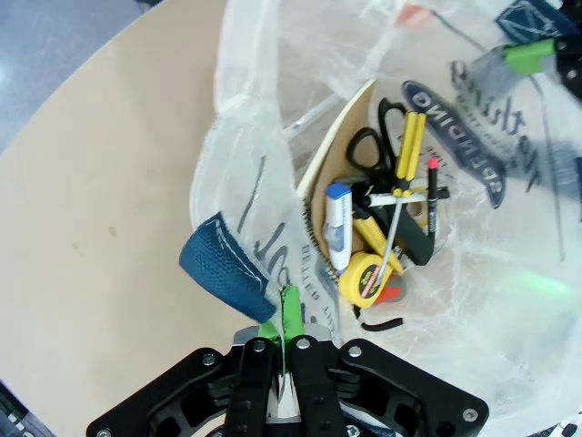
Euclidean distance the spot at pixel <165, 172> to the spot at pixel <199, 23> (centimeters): 18.0
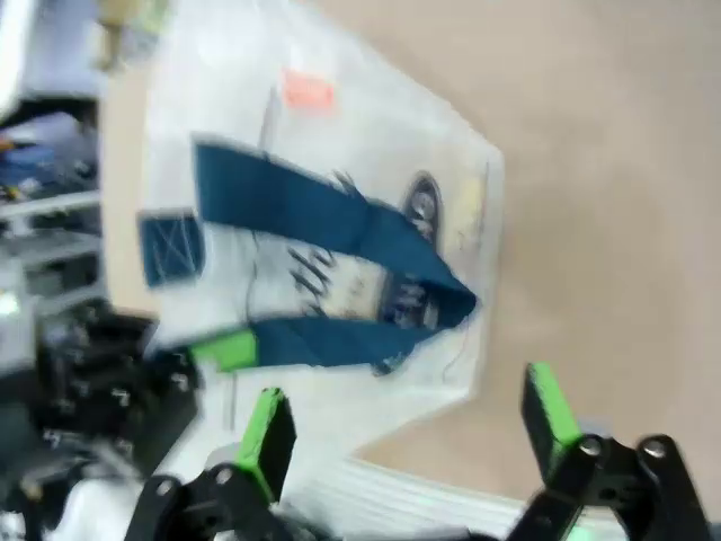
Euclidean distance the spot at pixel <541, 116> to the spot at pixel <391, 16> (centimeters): 20.7
